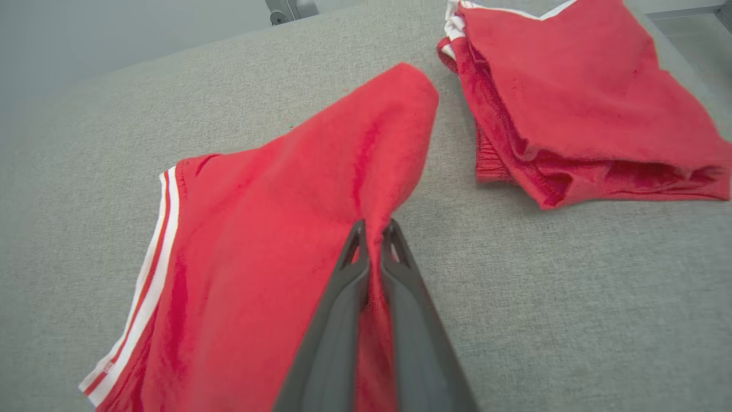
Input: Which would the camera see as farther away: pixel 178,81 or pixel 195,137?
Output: pixel 178,81
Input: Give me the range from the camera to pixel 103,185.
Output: about 26.0 centimetres
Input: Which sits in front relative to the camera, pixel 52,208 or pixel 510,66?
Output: pixel 510,66
